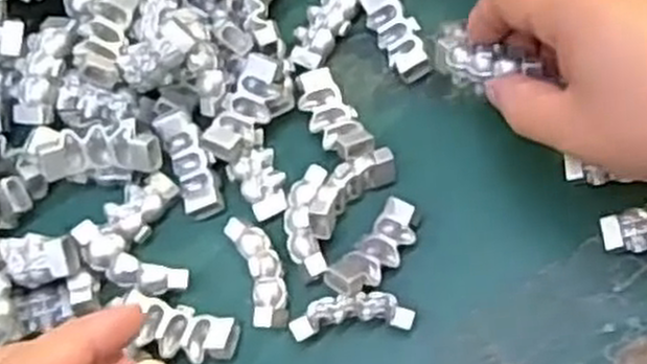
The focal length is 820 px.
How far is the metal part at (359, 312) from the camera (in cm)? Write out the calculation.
Opposite edges: (287, 324), (414, 312)
Physical size ≈ 5.1 cm
Size in pixels = sqrt((414 - 287)^2 + (324 - 312)^2) = 128 px
Distance from the camera = focal length * physical size / size in pixels = 820 * 5.1 / 128 = 32.7 cm
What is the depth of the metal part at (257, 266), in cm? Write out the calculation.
Opposite edges: (239, 218), (273, 329)
Physical size ≈ 4.7 cm
Size in pixels = sqrt((273 - 239)^2 + (329 - 218)^2) = 116 px
Distance from the camera = focal length * physical size / size in pixels = 820 * 4.7 / 116 = 33.2 cm
